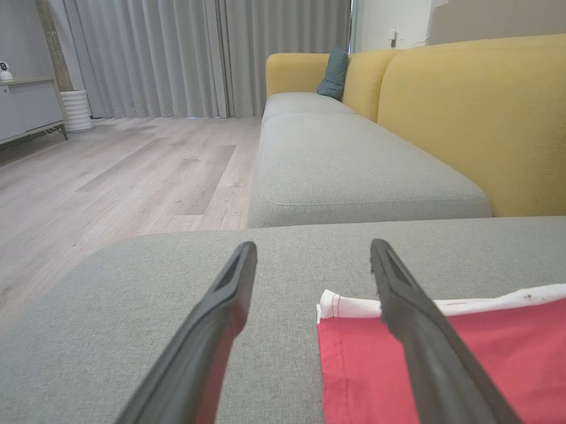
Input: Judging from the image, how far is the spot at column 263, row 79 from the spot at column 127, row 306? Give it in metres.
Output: ~3.57 m
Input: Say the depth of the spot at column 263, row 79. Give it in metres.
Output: ~3.47 m
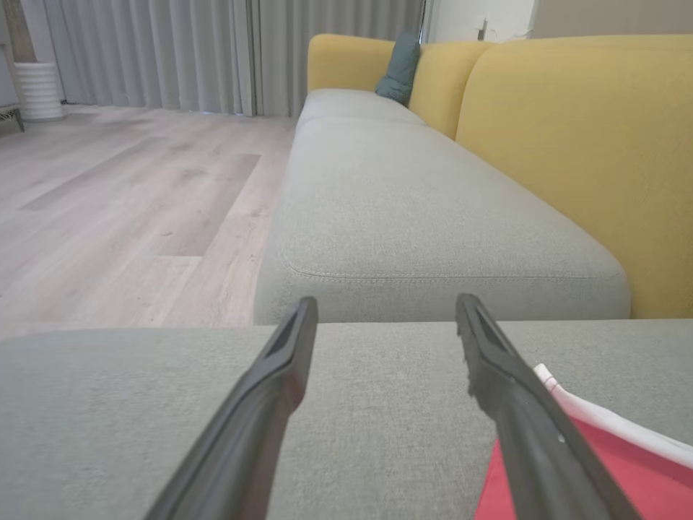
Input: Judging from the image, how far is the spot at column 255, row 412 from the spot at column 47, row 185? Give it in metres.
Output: ~1.95 m
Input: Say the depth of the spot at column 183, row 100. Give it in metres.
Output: ~3.28 m
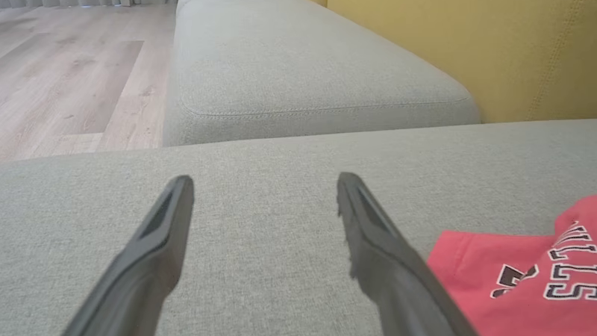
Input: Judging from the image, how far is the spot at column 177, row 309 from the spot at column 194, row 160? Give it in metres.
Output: ~0.18 m
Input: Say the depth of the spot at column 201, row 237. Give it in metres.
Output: ~0.27 m
